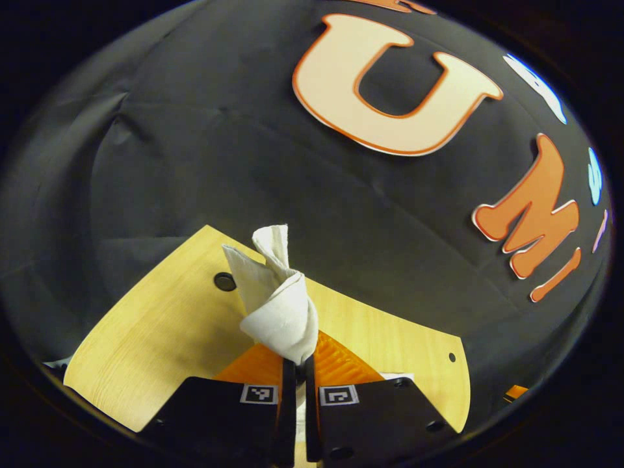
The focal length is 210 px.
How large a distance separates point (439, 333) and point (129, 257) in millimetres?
1073

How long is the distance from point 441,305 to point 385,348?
0.700ft

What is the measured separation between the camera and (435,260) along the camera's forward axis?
41.2 centimetres

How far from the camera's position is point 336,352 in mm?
94

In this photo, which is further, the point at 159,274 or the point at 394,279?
the point at 394,279

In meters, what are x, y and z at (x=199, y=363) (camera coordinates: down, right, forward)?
(0.247, -0.186, 0.247)

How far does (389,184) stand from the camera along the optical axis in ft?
1.143

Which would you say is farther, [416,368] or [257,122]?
[416,368]

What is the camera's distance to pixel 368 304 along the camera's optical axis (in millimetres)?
564

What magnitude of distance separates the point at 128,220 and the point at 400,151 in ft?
2.024

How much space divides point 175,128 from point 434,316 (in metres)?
0.890

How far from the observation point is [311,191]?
0.399m

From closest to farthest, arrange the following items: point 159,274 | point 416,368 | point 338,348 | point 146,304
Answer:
point 338,348 < point 146,304 < point 159,274 < point 416,368

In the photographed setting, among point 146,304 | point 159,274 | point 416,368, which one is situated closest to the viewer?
point 146,304

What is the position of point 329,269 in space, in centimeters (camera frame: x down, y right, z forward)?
(10.1, 4.4, 51.5)

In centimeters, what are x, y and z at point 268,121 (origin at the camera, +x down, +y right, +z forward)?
(-23.8, -7.8, 32.8)

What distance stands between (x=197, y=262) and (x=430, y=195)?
1.722 feet

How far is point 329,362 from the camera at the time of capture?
0.085 m

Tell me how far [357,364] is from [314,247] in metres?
0.404

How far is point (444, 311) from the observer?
0.508m

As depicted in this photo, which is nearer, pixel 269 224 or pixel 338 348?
pixel 338 348

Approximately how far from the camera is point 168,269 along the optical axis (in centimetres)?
37.5

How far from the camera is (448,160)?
0.936ft
